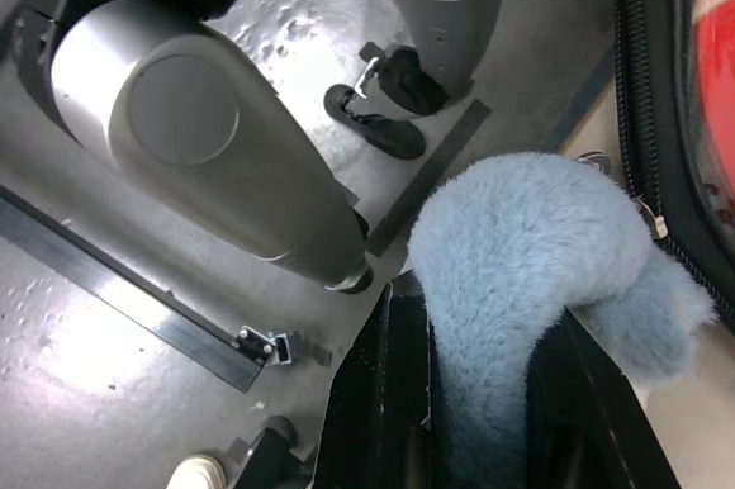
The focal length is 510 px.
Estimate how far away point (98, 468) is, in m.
0.81
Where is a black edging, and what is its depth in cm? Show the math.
Location: (27, 227)
Opposite edges: (111, 307), (134, 272)
Apparent size = √((134 - 111)² + (307 - 272)²) = 42 px
Actual size ≈ 6.5 cm
Distance from the camera = focal length × actual size / apparent size = 510 × 6.5 / 42 = 78.9 cm
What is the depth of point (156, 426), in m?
0.82
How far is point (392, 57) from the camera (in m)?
0.58
